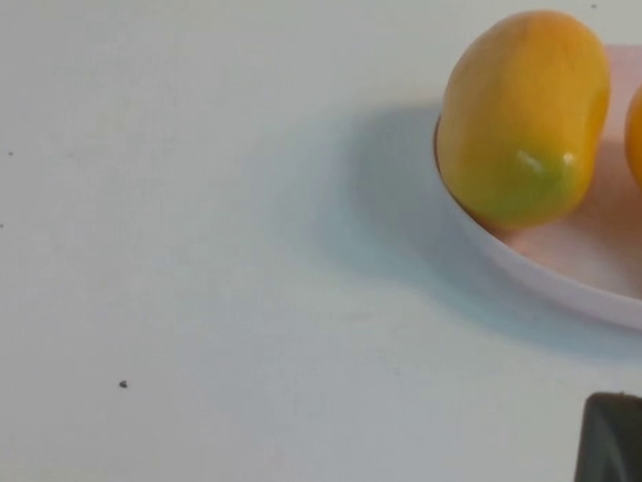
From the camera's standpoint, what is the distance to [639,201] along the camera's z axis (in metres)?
0.343

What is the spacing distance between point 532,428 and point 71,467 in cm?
14.3

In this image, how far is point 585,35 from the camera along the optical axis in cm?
32.0

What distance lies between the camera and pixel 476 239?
0.320 meters

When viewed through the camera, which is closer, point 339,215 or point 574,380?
point 574,380

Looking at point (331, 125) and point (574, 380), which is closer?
point (574, 380)

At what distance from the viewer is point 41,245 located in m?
0.341

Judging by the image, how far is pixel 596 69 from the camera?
0.311 meters

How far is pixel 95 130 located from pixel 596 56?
0.228 metres

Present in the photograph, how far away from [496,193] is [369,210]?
0.071m

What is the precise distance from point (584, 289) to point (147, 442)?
152 millimetres

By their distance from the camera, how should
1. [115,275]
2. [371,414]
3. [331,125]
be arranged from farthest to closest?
1. [331,125]
2. [115,275]
3. [371,414]

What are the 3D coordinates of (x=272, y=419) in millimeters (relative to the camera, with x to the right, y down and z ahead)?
(-15, 58, 269)

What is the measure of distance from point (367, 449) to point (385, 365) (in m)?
0.035

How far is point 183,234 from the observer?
1.125ft

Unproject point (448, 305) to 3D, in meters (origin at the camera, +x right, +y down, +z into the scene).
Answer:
(0.046, 0.023, 0.305)

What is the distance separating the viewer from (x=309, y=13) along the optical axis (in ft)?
1.623

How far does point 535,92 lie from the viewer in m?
0.294

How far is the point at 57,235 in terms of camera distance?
0.345 m

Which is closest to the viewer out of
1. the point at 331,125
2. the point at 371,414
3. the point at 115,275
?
the point at 371,414

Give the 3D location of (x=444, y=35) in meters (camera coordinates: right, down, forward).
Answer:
(0.067, -0.112, 0.467)

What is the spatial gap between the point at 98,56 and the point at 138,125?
0.256ft

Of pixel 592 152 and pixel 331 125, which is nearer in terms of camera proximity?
pixel 592 152
